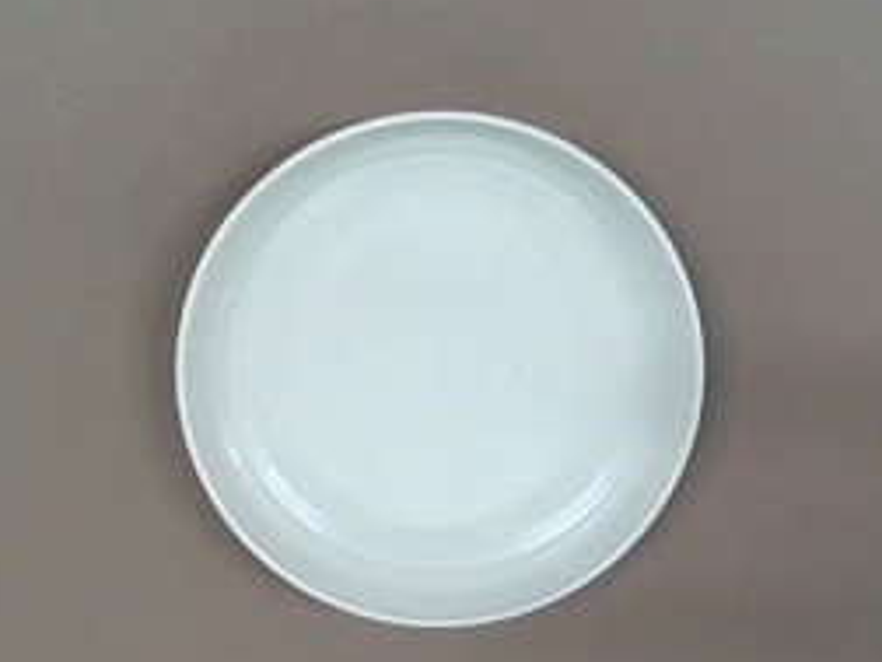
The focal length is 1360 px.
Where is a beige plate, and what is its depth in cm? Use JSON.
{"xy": [446, 373], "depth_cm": 52.9}
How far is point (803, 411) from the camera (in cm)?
54.6
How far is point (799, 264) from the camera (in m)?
0.53
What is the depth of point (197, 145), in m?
0.50
